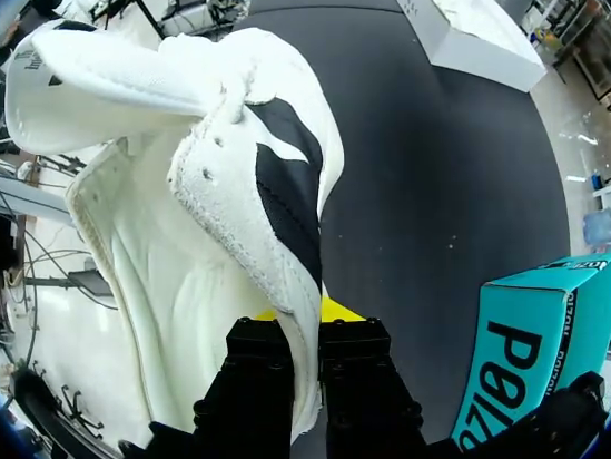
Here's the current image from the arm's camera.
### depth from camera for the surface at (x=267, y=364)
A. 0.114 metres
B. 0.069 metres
B

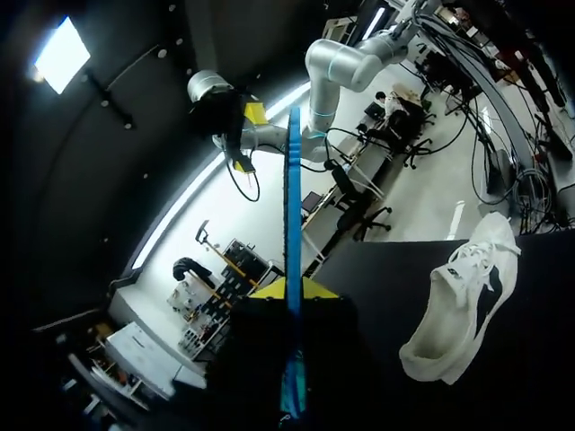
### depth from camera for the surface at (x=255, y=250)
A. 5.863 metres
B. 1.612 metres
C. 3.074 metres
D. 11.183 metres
C

